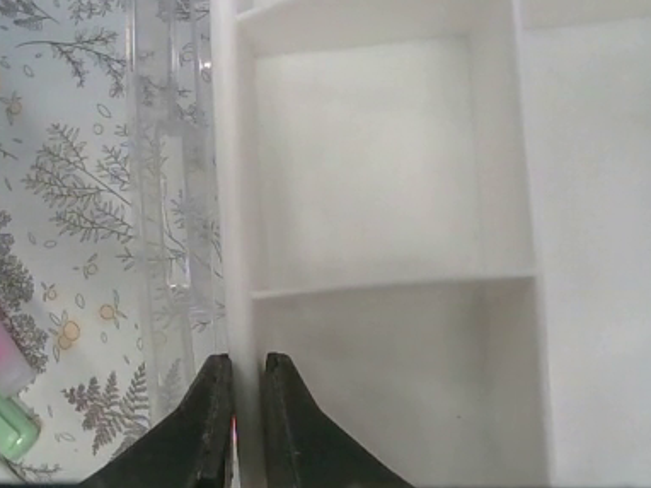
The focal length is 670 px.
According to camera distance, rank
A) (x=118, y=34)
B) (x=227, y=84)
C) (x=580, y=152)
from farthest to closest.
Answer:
(x=118, y=34) → (x=580, y=152) → (x=227, y=84)

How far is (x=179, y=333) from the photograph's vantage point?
1.208 ft

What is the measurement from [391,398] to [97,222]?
0.863 ft

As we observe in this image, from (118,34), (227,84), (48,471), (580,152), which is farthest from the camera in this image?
(118,34)

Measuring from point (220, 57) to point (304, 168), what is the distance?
3.3 cm

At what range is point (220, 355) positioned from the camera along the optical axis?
0.448 ft

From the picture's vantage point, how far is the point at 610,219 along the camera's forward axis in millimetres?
173

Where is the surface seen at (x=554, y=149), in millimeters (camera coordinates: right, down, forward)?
(56, -23, 171)

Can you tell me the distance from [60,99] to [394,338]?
11.94 inches

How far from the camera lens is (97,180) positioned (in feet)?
1.254

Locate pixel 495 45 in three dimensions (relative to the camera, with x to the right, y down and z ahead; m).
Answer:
(0.039, -0.046, 0.161)

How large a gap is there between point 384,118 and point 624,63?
0.061 meters

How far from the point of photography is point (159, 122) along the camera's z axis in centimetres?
38.4

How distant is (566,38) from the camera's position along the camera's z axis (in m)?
0.174

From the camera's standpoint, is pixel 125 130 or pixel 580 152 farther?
pixel 125 130

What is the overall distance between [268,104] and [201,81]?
0.237 metres

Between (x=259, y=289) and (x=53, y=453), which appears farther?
(x=53, y=453)

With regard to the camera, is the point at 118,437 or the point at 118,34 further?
the point at 118,34

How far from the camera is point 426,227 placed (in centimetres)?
16.6

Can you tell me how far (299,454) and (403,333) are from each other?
8.4 centimetres

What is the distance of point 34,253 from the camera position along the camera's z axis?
379mm

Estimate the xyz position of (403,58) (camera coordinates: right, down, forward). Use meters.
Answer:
(0.018, -0.045, 0.168)

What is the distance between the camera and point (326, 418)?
0.101 metres
